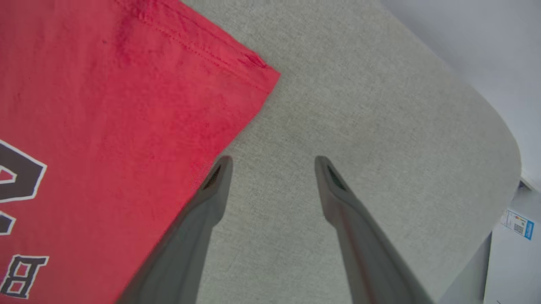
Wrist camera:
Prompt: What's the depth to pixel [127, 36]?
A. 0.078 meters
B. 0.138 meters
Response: B

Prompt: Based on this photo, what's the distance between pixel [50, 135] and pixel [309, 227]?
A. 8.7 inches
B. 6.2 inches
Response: A

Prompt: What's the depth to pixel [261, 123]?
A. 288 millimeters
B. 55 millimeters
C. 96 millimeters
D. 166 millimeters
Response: D

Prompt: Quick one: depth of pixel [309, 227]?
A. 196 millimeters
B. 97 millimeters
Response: A

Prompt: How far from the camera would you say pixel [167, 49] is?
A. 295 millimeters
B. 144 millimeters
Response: B

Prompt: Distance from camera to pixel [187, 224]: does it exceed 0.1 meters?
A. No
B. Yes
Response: A

